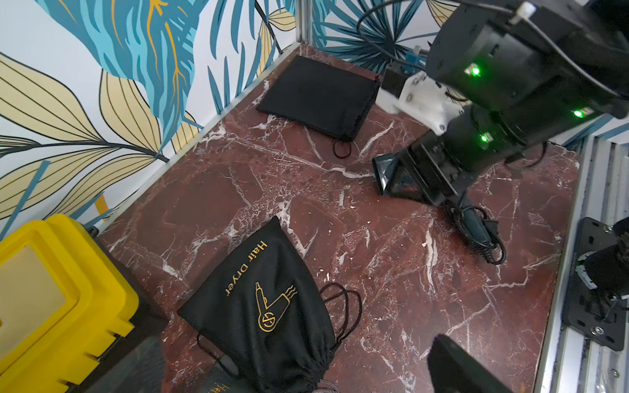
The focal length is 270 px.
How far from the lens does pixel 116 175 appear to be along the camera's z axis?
497mm

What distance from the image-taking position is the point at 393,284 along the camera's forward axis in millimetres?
460

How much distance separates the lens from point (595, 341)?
0.430m

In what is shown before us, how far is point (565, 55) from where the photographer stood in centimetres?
18.9

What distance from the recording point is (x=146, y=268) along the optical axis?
45.7 centimetres

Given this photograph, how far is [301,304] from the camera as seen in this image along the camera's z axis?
0.365m

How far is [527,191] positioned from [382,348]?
0.410 meters

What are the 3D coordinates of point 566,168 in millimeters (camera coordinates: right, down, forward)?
(508, -54, 585)

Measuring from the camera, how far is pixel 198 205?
518 mm

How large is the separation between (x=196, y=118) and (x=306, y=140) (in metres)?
0.265

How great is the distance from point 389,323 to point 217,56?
60.8 cm

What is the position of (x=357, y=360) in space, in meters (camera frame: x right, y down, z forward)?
(0.061, 0.227, 0.406)

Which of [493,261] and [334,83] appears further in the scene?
[334,83]

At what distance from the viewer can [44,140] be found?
374mm

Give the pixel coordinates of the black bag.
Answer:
(266, 312)

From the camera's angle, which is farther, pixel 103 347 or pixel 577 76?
pixel 103 347

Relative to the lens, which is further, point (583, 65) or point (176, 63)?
point (176, 63)

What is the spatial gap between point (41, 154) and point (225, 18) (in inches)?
16.41
